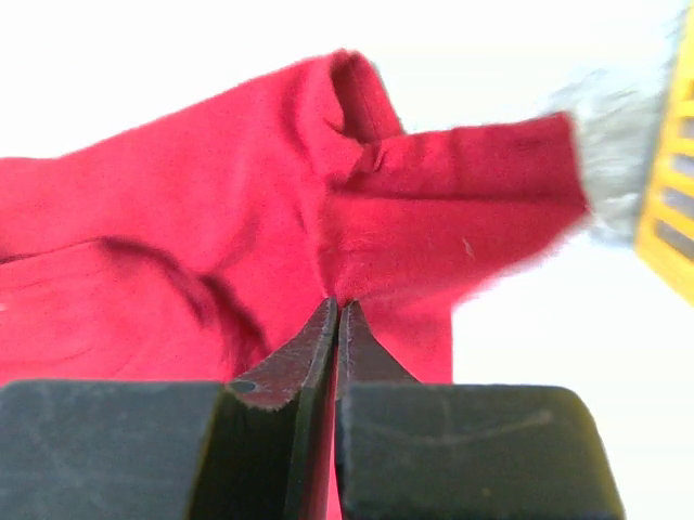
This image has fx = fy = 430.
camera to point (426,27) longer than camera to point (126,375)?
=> no
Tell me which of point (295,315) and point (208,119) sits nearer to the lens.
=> point (208,119)
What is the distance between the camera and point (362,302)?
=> 20.5 cm
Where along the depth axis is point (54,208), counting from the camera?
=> 20.4 cm
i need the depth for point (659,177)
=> 18.6 cm
